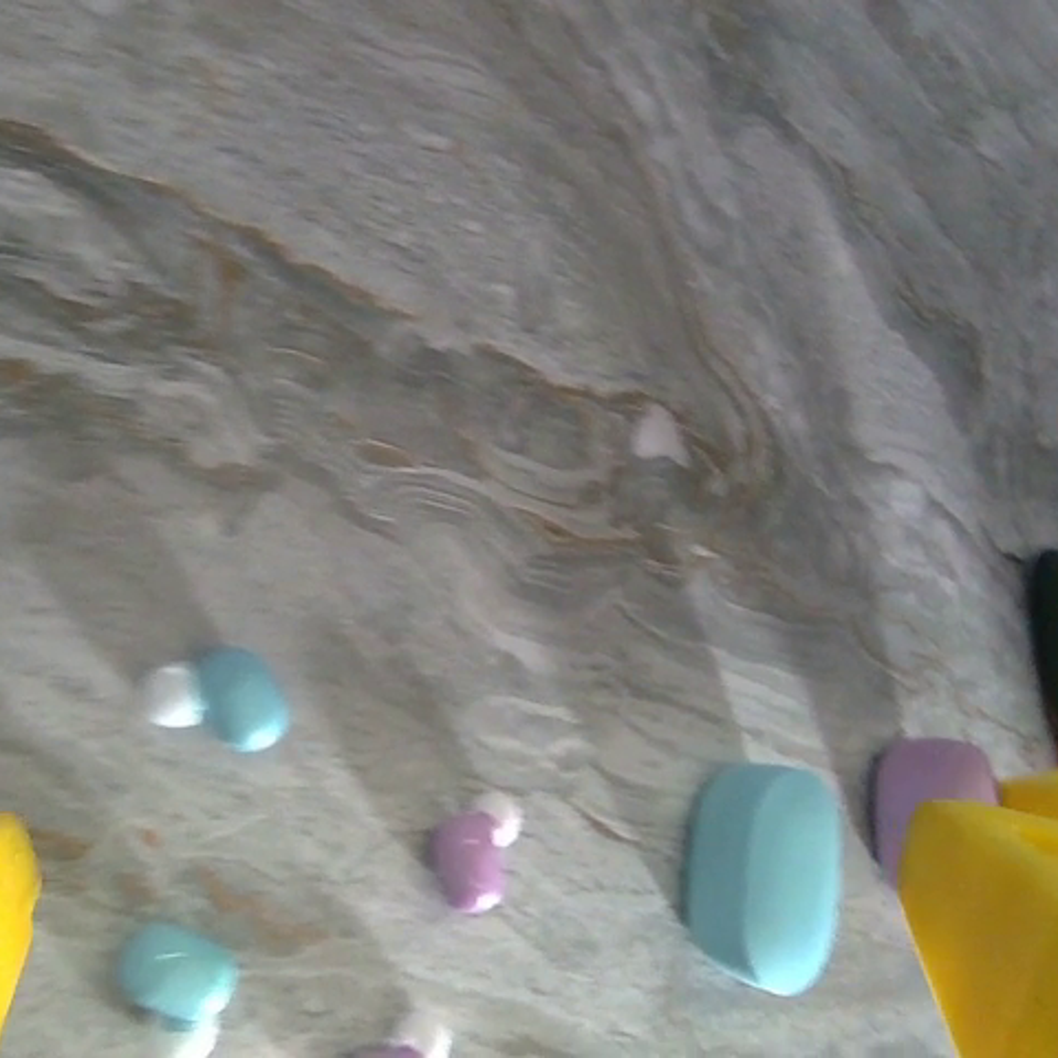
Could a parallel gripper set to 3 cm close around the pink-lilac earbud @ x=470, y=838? Yes.
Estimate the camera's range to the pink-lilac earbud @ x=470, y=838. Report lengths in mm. 198 mm from the camera.
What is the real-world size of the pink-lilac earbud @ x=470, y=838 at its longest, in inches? It comes to about 1.1 in.
